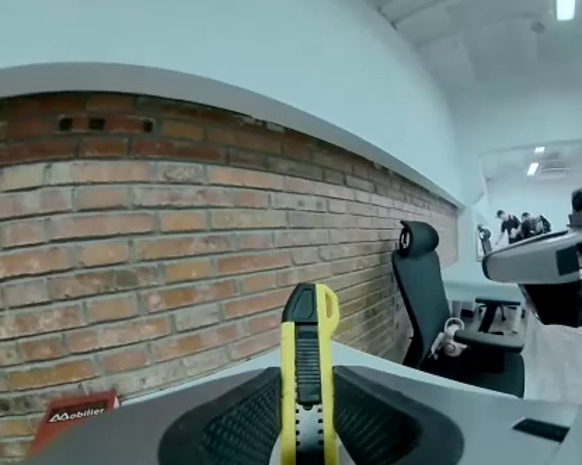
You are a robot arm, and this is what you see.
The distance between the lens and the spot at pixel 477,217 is 228.1 cm.
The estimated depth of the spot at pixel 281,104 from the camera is 50.4 cm.
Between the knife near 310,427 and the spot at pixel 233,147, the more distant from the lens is the spot at pixel 233,147.
